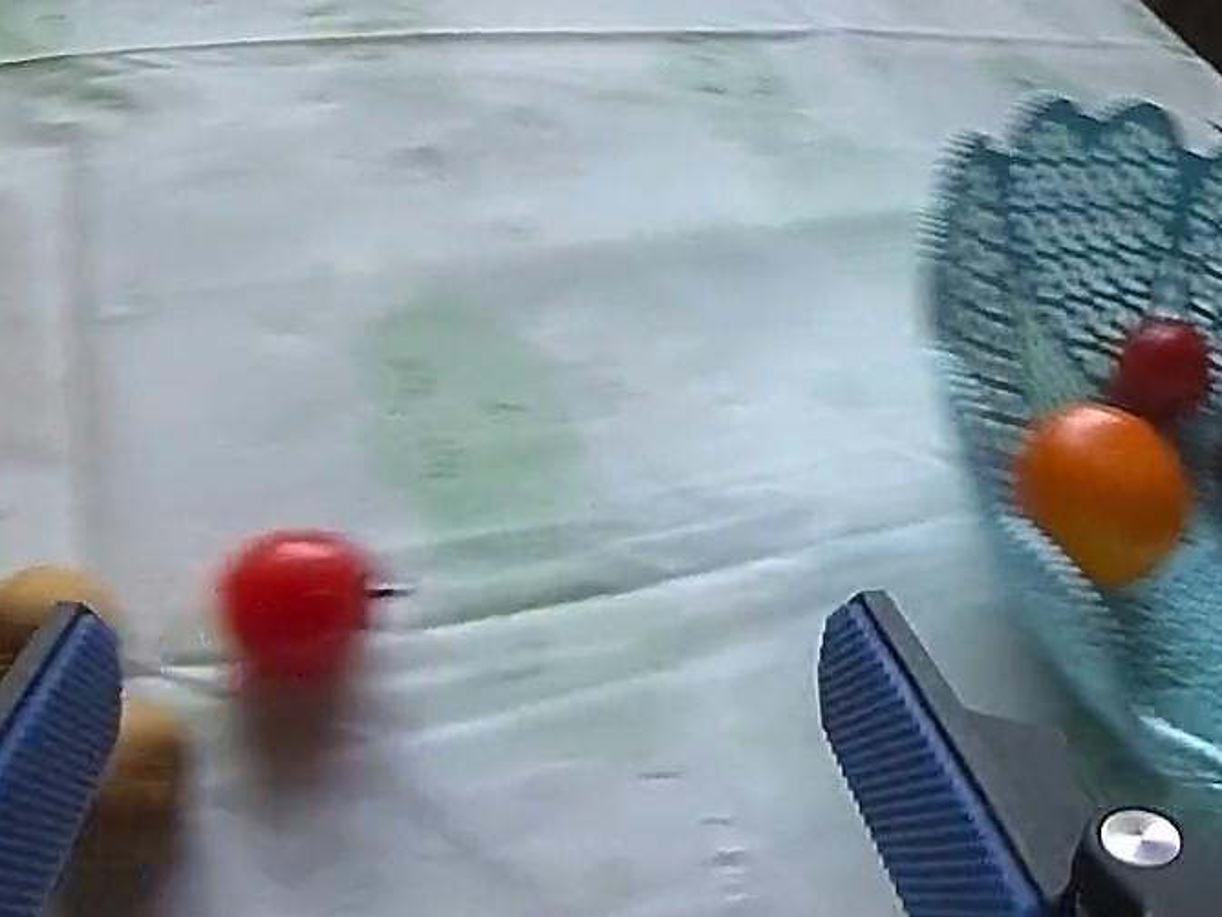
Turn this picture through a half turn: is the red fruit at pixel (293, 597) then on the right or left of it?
Right
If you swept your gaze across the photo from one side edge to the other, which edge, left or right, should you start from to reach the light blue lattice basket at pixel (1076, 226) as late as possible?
Left
